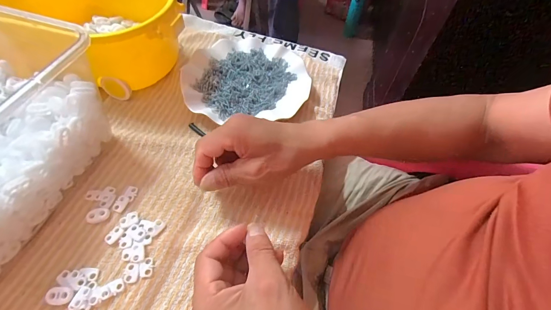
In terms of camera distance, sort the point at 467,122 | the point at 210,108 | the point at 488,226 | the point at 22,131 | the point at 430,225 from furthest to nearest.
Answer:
the point at 210,108 → the point at 467,122 → the point at 22,131 → the point at 430,225 → the point at 488,226

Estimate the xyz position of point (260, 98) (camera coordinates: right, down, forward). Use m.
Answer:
(-0.022, -0.082, 0.421)

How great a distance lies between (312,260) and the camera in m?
0.360

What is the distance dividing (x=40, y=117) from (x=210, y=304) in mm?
258

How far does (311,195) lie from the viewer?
13.83 inches

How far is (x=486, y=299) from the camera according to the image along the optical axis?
0.201 metres

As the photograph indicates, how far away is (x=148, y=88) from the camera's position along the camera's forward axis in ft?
1.402

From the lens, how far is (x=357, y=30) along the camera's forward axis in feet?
5.033

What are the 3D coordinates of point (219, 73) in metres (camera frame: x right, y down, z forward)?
(-0.083, -0.122, 0.435)

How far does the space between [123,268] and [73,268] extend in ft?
0.162

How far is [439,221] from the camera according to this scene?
258 millimetres

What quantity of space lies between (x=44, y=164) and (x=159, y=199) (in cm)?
11.1

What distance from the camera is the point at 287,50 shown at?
18.59 inches

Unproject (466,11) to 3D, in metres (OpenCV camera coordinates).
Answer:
(0.407, -0.306, 0.618)

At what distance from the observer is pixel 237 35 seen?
520 millimetres

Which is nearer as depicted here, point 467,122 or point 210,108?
point 467,122

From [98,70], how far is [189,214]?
0.219 meters

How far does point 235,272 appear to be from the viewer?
25.8 centimetres

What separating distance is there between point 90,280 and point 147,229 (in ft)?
0.212

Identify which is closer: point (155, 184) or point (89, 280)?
point (89, 280)

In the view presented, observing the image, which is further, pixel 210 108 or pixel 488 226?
pixel 210 108

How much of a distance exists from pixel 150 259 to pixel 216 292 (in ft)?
0.379

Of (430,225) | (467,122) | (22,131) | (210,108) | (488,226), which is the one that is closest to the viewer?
(488,226)
